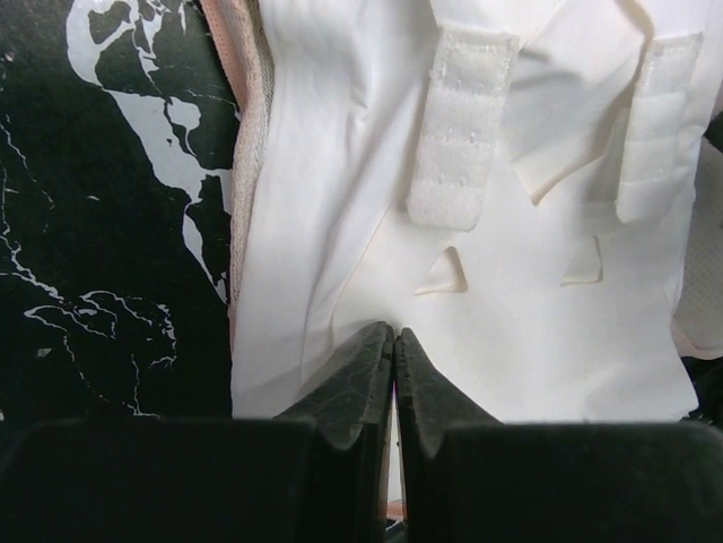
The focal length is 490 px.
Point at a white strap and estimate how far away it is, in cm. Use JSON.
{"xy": [477, 53], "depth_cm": 10.9}
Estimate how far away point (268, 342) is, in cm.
13.7
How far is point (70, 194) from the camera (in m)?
0.119
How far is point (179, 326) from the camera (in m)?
0.143
